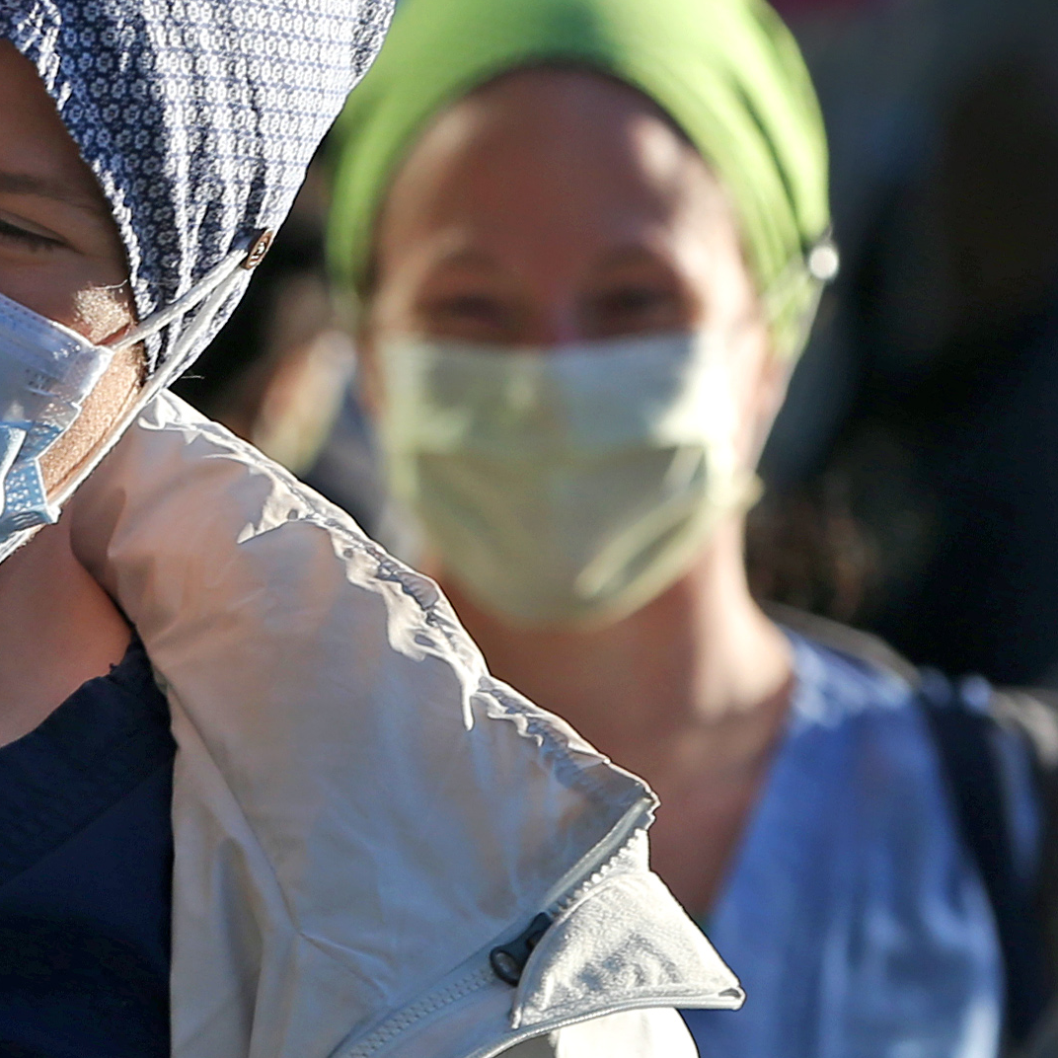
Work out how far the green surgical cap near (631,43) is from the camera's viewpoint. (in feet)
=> That's 5.7 feet.
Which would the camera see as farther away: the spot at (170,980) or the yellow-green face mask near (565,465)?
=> That would be the yellow-green face mask near (565,465).
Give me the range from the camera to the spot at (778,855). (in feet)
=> Maybe 5.3 feet.
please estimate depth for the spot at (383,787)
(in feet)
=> That's 3.9 feet.
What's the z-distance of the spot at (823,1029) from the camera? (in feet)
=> I'd say 5.2 feet.
